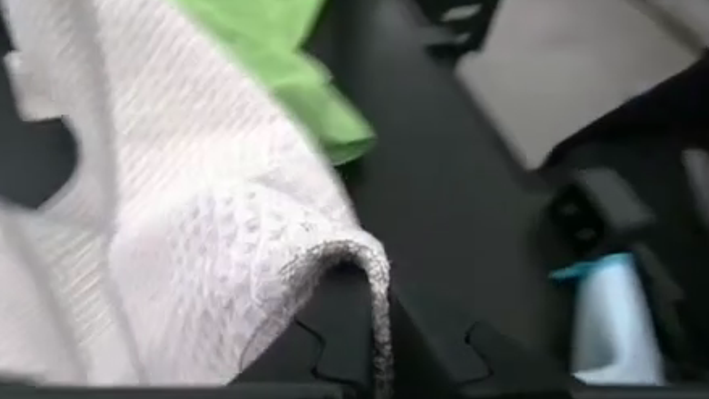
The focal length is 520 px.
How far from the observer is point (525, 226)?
0.35m

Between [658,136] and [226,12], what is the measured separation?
64.1 cm

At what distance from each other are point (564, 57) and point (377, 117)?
1694 mm

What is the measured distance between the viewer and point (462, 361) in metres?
0.07

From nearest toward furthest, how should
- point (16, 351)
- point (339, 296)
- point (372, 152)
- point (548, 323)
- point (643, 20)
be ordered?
point (339, 296)
point (16, 351)
point (548, 323)
point (372, 152)
point (643, 20)

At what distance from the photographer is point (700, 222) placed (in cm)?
66.9

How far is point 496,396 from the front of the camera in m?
0.05

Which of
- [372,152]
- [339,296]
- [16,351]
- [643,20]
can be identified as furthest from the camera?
[643,20]

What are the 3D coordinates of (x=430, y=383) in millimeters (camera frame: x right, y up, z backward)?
(10, -24, -70)

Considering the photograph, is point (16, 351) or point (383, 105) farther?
point (383, 105)

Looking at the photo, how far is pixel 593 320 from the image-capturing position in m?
0.28

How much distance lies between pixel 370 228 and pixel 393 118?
104mm

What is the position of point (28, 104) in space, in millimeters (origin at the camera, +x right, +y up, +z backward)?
(-230, 67, -353)

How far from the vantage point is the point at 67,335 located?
0.856 ft

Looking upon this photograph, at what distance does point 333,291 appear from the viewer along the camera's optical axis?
0.285ft

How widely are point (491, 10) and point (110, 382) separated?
65.0cm

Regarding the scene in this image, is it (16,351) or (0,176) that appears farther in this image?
(0,176)

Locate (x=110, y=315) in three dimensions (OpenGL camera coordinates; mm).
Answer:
(-127, -60, -265)

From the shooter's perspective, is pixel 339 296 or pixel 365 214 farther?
pixel 365 214

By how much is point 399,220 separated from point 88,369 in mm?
197

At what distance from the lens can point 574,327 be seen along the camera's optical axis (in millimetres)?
309

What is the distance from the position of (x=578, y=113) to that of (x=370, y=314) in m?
1.77

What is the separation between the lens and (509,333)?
302 mm
